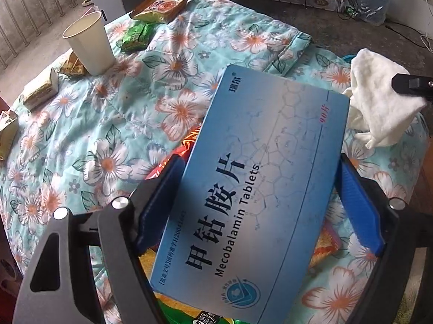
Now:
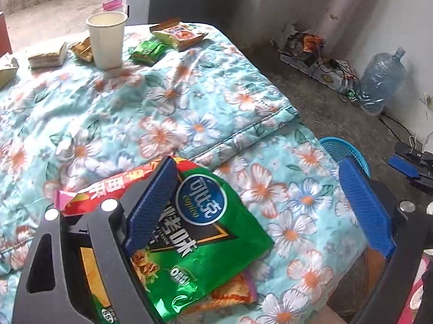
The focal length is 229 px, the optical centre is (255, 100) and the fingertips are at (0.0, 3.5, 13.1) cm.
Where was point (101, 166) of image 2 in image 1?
[134, 169]
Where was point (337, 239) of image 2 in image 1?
[398, 153]
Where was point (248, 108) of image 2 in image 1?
[260, 48]
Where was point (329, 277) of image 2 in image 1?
[402, 196]
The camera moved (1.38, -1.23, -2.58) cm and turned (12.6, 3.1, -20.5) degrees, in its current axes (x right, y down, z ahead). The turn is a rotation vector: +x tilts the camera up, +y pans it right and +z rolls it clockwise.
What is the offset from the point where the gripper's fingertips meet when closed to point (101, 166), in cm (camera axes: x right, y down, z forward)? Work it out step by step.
Match in image 1: (134, 169)
Lens distortion: too large to triangulate
Depth ≈ 21.8 cm
Right of the camera ≈ -18.3 cm
Down from the camera ≈ 7.9 cm
From the fingertips = (right, down, depth) - fingertips = (-18.3, 7.9, 21.8) - (0.0, 3.5, 13.1) = (-18.3, 4.4, 8.7) cm
If I closed now, would that point be between the fingertips? no
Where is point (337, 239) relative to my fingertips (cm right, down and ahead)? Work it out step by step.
Match in image 1: (398, 153)
Lens distortion: too large to triangulate
Depth ≈ 25.0 cm
Right of the camera ≈ 11.0 cm
Down from the camera ≈ 18.8 cm
From the fingertips = (right, down, depth) - fingertips = (11.0, 18.8, 25.0) - (0.0, 3.5, 13.1) = (11.0, 15.3, 11.9) cm
If I closed now, would that point be between the fingertips? no
